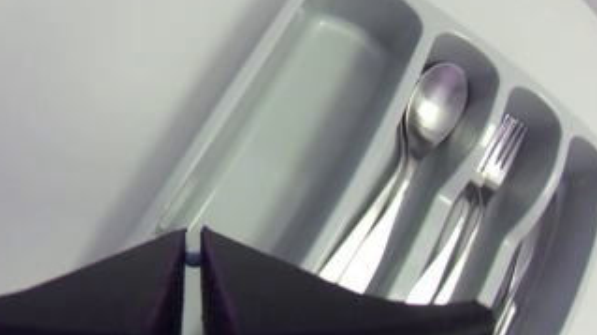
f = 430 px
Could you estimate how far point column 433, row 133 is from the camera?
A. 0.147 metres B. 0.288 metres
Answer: B
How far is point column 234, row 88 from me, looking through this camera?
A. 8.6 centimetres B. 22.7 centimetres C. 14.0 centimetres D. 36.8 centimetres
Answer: B
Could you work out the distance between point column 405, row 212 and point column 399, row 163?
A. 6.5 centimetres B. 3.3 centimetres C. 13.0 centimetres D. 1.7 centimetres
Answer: B
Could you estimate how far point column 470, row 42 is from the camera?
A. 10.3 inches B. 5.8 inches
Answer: A
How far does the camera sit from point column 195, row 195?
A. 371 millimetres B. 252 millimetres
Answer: B
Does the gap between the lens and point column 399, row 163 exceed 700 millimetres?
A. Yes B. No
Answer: B
